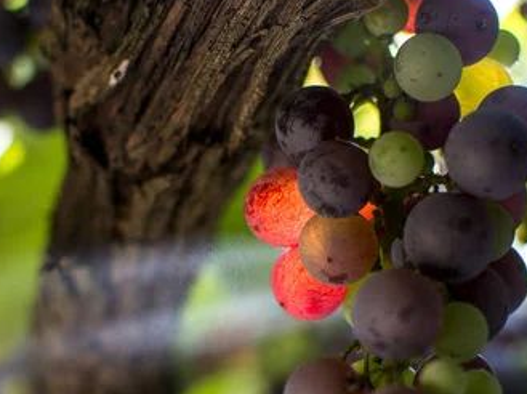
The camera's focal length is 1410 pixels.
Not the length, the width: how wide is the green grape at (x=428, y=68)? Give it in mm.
11 mm
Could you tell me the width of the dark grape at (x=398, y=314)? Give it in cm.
1.4 cm
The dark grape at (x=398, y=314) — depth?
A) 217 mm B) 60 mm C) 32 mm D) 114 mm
A) 217 mm
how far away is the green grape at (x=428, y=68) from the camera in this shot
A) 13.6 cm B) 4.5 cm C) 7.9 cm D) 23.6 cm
D) 23.6 cm
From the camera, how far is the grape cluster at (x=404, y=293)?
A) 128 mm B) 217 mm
B) 217 mm
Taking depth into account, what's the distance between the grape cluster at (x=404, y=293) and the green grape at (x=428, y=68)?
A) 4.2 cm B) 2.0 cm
A) 4.2 cm
